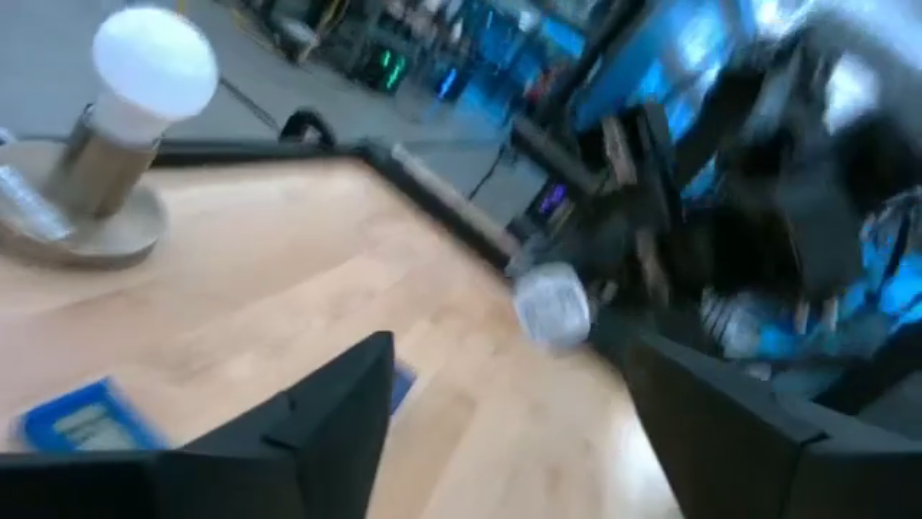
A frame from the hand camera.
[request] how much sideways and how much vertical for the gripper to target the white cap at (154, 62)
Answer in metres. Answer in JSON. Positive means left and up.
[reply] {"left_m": 0.174, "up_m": 0.072}
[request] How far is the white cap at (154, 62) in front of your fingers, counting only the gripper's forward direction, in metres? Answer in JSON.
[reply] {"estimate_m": 0.168}
